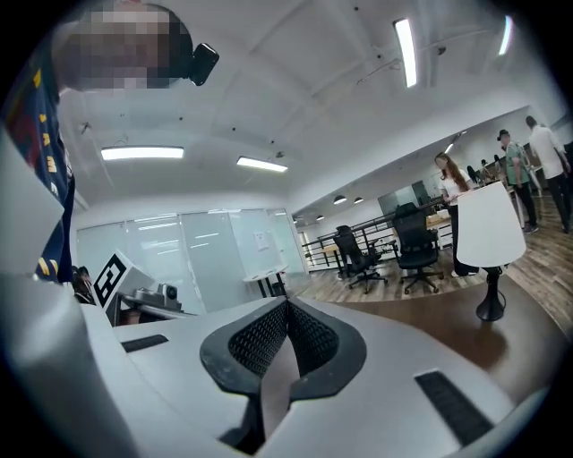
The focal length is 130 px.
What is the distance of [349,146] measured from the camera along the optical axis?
2977 millimetres

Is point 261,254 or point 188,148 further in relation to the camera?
point 261,254

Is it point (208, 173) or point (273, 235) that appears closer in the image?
point (208, 173)

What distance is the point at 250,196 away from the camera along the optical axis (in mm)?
3598

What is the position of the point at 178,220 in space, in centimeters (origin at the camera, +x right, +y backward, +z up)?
(-215.1, -222.4, 20.8)

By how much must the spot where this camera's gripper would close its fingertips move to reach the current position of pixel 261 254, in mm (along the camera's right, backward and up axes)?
(-669, -3277, -546)

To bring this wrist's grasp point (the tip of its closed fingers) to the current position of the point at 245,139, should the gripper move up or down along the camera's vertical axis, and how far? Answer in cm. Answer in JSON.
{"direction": "up", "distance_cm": 209.4}

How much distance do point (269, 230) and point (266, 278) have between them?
1.38 metres

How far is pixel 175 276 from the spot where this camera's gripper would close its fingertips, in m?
2.83

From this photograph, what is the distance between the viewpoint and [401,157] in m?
2.22

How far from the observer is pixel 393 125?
7.088ft

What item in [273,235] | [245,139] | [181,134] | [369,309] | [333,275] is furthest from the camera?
[273,235]

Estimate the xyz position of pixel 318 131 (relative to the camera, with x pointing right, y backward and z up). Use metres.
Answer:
(0.777, -3.009, 2.608)

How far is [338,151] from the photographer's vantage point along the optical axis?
3.20 meters

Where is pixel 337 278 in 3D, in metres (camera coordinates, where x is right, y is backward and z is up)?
(1.146, -2.989, -1.122)

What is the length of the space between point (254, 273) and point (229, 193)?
2.06 m

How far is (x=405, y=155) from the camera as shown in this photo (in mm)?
2139

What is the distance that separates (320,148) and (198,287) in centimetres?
458.2

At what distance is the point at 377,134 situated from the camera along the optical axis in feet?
8.09

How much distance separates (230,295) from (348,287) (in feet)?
7.73

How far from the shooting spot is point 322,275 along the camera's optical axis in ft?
11.89

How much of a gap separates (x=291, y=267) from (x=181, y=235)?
2.96m

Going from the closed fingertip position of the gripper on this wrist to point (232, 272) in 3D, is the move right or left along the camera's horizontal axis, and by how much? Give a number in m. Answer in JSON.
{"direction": "left", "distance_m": 1.196}

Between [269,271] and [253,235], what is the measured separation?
3.711ft

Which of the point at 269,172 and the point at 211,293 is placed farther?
the point at 269,172

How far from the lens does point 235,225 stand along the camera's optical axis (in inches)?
121.88

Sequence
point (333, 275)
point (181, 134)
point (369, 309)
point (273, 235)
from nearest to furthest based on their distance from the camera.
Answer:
point (369, 309) < point (181, 134) < point (333, 275) < point (273, 235)
